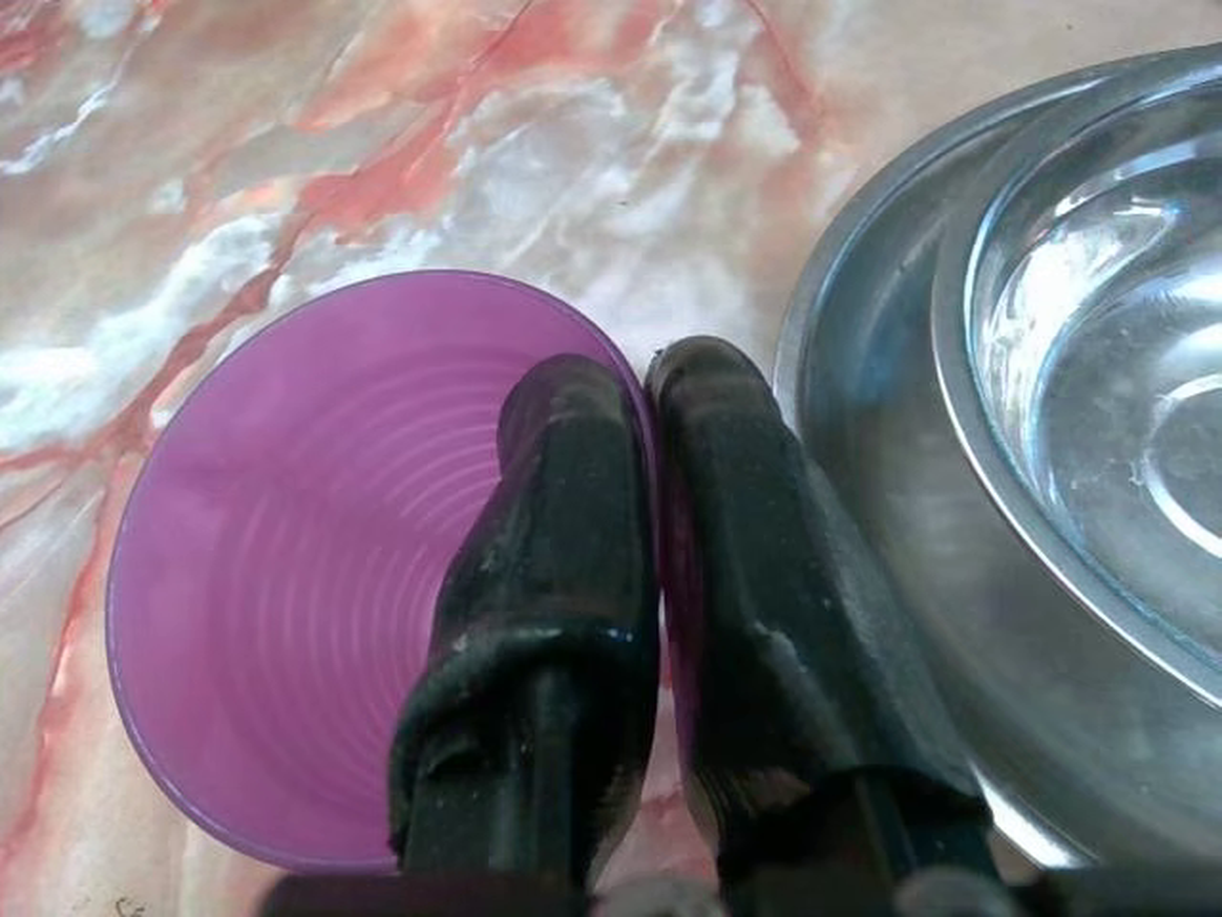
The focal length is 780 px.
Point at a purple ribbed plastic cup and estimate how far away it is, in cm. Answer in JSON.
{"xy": [306, 556], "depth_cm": 12.6}
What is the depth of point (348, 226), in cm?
27.7
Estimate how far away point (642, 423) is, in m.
0.083
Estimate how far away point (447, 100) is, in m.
0.306
